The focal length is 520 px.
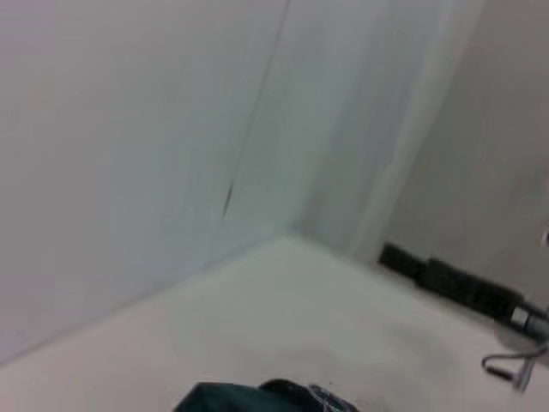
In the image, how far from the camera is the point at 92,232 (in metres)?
0.48

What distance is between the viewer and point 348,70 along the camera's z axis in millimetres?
784

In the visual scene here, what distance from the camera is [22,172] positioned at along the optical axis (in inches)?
15.27

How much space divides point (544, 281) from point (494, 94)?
1.536 ft

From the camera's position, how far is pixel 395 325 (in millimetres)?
747

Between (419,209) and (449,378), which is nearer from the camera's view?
(449,378)

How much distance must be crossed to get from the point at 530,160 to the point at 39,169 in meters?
1.16

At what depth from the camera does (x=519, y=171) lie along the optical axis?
1.26 meters

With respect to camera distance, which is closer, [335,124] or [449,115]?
[335,124]

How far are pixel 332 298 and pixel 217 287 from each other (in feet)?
0.59

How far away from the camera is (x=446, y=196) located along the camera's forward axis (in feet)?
4.39

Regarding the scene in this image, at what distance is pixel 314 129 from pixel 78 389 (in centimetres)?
48.1

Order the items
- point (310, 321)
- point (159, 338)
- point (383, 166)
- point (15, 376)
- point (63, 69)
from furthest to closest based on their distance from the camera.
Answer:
point (383, 166), point (310, 321), point (159, 338), point (15, 376), point (63, 69)

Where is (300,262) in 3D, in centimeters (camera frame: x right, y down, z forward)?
(5.2, 8.8, 85.5)

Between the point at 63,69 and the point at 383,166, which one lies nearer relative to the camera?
the point at 63,69

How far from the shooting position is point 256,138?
2.141 feet

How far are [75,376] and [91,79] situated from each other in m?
0.27

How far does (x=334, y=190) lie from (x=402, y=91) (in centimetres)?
24.7

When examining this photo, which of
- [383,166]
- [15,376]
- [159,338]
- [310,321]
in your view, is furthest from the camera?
[383,166]

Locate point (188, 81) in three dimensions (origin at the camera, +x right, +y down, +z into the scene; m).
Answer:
(-0.076, -0.119, 0.492)

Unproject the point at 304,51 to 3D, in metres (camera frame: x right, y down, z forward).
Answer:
(0.043, -0.193, 0.647)

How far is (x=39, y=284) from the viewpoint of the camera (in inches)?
18.07

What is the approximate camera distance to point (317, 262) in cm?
87.5
